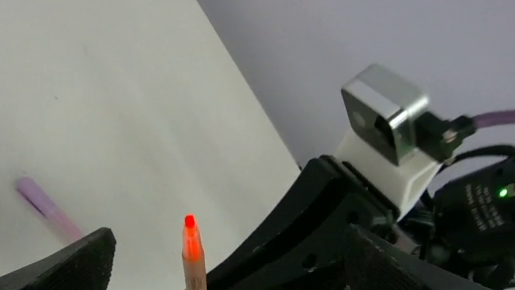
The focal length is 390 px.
Query: gripper needs to line up with the pink pen near x=27, y=185 — move left or right?
(a) right
(b) left
Result: b
Query: Should the robot shift its gripper right or left to make more space between the gripper and the orange pen near x=192, y=245?
(a) right
(b) left
Result: a
Query: Does sliding the pink pen near x=27, y=185 across to the orange pen near x=192, y=245 bring it closer to the camera or take it farther from the camera?
(a) closer
(b) farther
Result: a
